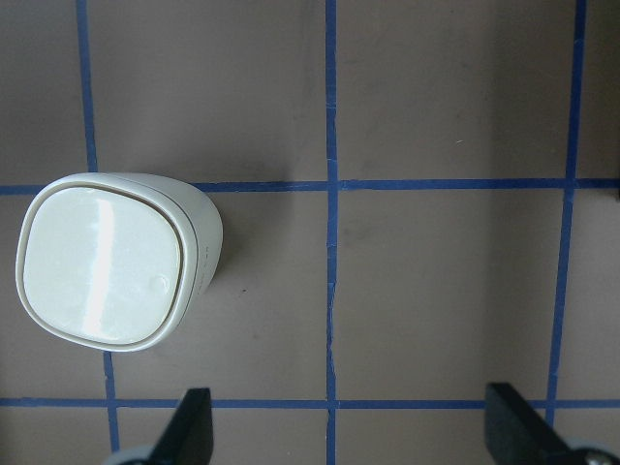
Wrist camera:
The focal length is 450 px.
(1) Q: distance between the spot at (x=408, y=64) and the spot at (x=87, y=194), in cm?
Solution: 30.8 centimetres
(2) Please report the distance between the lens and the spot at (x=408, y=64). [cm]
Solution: 43.3 centimetres
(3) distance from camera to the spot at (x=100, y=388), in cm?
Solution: 49.7 centimetres
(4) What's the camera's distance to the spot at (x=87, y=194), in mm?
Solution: 315 millimetres
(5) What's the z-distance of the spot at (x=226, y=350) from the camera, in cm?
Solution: 48.6 centimetres
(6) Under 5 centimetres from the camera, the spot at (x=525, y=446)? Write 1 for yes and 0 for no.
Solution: 0
